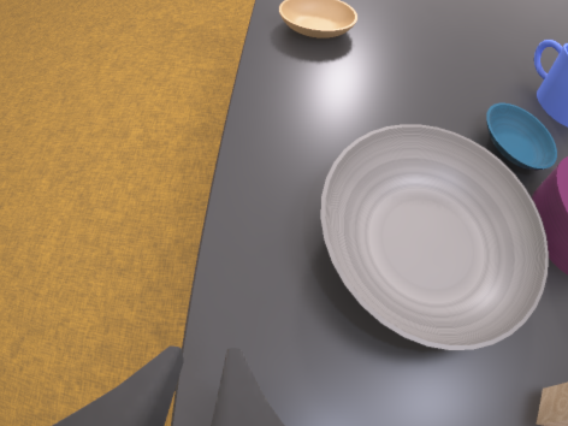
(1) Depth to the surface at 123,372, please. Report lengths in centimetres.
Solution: 97.6cm
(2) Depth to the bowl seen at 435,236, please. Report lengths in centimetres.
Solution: 28.1cm
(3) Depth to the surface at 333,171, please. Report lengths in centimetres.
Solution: 26.3cm
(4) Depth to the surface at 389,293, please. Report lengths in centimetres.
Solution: 25.0cm
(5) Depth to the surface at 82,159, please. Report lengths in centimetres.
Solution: 137.9cm
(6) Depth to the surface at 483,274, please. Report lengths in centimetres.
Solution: 26.3cm
